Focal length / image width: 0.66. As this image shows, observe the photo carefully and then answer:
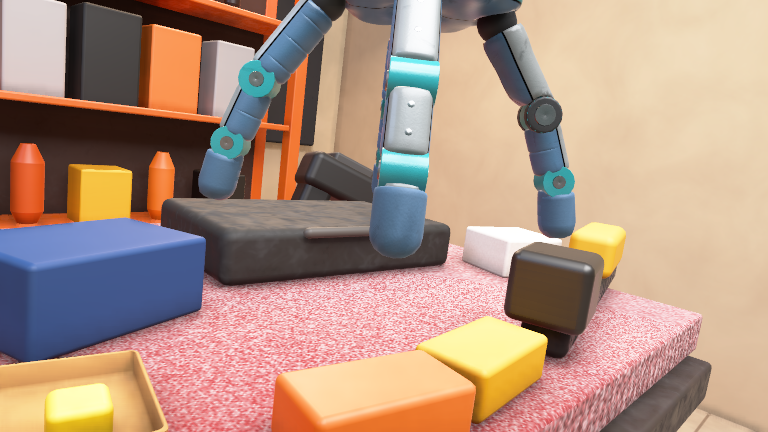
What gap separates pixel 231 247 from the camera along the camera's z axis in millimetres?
839

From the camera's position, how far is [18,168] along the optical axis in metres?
1.95

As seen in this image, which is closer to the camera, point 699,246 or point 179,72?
point 179,72

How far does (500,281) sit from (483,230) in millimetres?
145

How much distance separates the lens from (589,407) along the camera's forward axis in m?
0.64

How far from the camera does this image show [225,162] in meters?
0.21

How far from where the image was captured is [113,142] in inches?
93.09

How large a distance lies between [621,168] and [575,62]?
2.082 ft

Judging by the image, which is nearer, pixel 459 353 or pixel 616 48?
pixel 459 353

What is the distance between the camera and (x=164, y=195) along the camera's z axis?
235.4 centimetres

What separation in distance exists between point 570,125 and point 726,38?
0.79 metres

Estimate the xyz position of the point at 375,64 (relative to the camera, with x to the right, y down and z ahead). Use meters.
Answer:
(-0.063, -1.127, 3.832)

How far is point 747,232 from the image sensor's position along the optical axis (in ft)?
7.50

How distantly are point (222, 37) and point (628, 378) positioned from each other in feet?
8.25

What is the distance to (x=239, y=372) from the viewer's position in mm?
574

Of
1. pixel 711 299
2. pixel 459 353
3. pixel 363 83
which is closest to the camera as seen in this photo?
pixel 459 353

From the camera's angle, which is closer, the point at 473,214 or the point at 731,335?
the point at 731,335

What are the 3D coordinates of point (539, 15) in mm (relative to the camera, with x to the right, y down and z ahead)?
(885, -1141, 2932)

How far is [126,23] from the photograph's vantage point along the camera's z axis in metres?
2.07

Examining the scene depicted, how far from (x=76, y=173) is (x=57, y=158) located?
0.21 metres

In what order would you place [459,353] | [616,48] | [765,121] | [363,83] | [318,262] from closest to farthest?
[459,353] < [318,262] < [765,121] < [616,48] < [363,83]

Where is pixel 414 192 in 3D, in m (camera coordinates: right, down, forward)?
(0.009, -0.007, 0.144)

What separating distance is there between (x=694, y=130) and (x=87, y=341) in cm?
262.2
